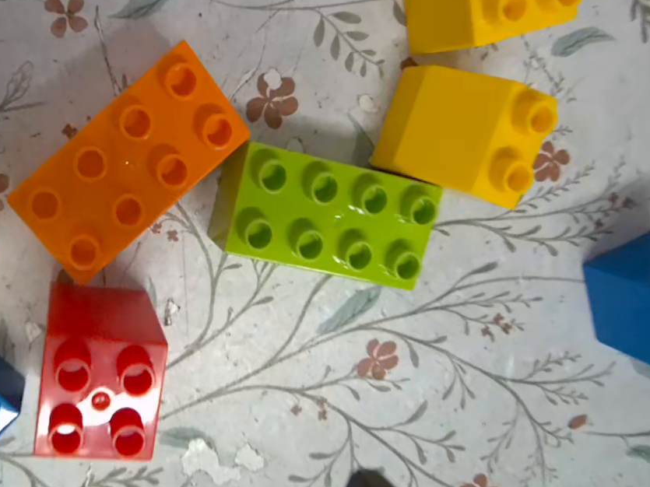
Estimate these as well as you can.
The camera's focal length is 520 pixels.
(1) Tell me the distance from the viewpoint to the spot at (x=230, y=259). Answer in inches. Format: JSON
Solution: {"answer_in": 6.5}
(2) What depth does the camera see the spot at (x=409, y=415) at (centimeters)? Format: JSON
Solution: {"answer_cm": 20.6}
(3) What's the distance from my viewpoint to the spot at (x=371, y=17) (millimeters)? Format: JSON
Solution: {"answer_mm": 165}
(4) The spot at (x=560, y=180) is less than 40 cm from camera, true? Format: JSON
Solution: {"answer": true}
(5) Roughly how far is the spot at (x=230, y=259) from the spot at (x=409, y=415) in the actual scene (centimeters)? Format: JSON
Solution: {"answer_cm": 8.6}
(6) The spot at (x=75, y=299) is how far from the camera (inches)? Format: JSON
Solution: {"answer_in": 5.3}
